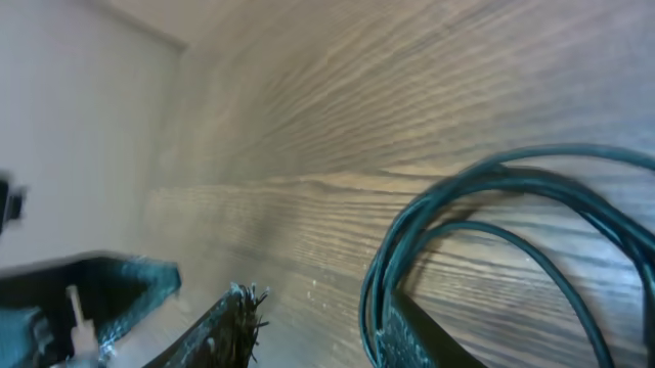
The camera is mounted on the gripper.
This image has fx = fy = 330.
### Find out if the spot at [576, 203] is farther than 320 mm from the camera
No

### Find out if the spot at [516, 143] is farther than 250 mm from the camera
No

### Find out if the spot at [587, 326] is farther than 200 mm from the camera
No

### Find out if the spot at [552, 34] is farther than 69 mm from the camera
Yes

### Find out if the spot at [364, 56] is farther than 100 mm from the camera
Yes

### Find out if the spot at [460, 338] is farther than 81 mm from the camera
Yes

